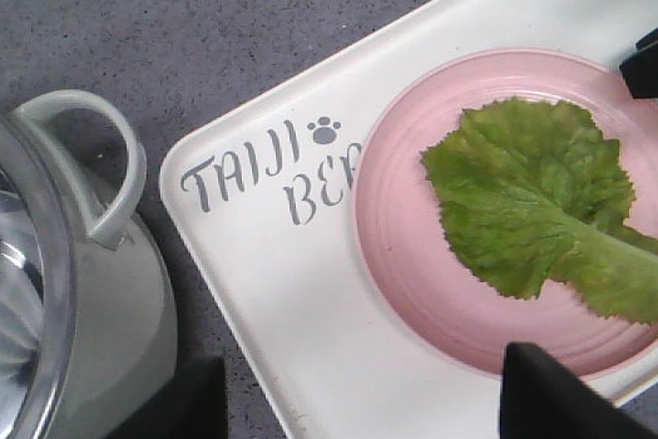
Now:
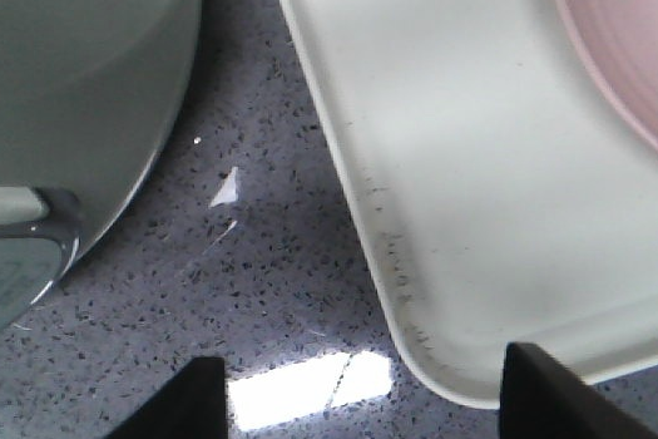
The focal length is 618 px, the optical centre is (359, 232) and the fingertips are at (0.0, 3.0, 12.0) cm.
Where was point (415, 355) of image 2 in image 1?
out of view
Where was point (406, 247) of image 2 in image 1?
out of view
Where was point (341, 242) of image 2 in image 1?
out of view
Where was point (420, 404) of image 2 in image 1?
out of view
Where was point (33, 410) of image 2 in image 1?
out of view
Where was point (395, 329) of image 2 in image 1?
out of view
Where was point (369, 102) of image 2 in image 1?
[286, 362]
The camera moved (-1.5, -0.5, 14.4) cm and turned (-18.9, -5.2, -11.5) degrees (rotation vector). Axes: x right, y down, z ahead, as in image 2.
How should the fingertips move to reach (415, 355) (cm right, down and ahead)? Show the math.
In image 1: out of view, so can't triangulate
Depth by eye ≈ 21.8 cm
Right of the camera = (x - centre x) * depth / focal length = (415 - 359) * 21.8 / 618 = 2.0 cm
Down from the camera = (y - centre y) * depth / focal length = (355 - 232) * 21.8 / 618 = 4.3 cm
From the fingertips = (right, down, depth) - fingertips = (2.0, 4.3, 21.8) - (0.0, 3.0, 12.0) = (2.0, 1.3, 9.8) cm
Would closing now pinch that exact spot? no
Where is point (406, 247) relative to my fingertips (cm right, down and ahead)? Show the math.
In image 1: out of view, so can't triangulate
Depth by eye ≈ 22.3 cm
Right of the camera = (x - centre x) * depth / focal length = (406 - 359) * 22.3 / 618 = 1.7 cm
Down from the camera = (y - centre y) * depth / focal length = (247 - 232) * 22.3 / 618 = 0.5 cm
From the fingertips = (right, down, depth) - fingertips = (1.7, 0.5, 22.3) - (0.0, 3.0, 12.0) = (1.7, -2.5, 10.3) cm
Would closing now pinch that exact spot? no
